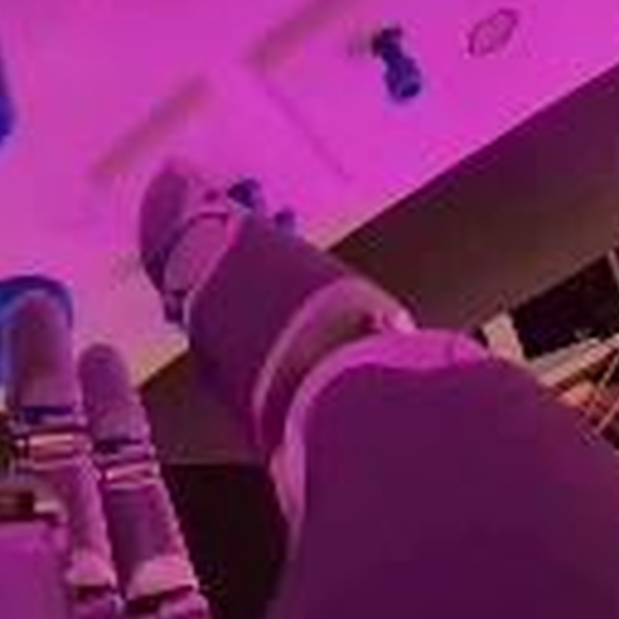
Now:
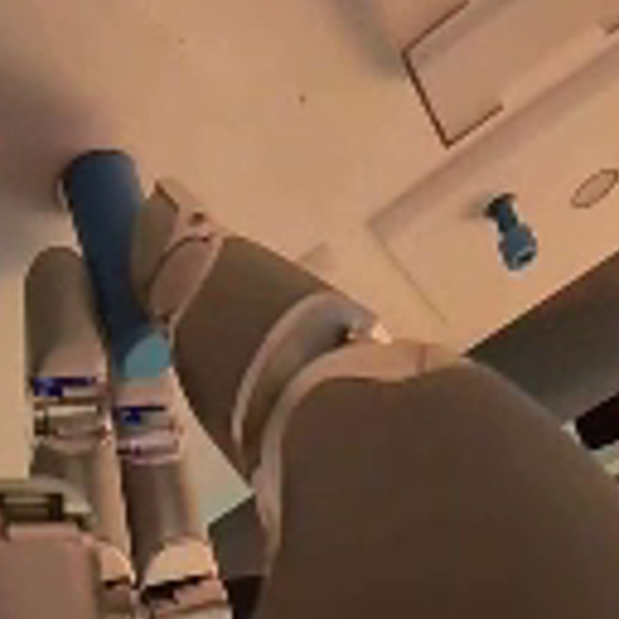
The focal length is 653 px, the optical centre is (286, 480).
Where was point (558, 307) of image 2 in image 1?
[472, 176]
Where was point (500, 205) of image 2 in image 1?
[386, 39]
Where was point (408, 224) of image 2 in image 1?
[288, 54]
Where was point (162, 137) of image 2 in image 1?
out of view
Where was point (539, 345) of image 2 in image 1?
[459, 225]
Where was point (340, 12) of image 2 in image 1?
out of view
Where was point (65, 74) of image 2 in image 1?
out of view
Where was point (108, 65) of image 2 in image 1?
out of view
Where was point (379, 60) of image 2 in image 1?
out of view
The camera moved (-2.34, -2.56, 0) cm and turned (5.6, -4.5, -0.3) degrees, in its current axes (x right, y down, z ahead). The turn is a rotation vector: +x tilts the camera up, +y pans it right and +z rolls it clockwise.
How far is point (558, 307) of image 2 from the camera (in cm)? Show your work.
In image 1: (472, 176)
Lens distortion: too large to triangulate
Depth by eye ~ 36.0 cm
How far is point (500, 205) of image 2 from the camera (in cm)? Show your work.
In image 1: (386, 39)
Lens distortion: too large to triangulate
Depth by eye ~ 21.4 cm
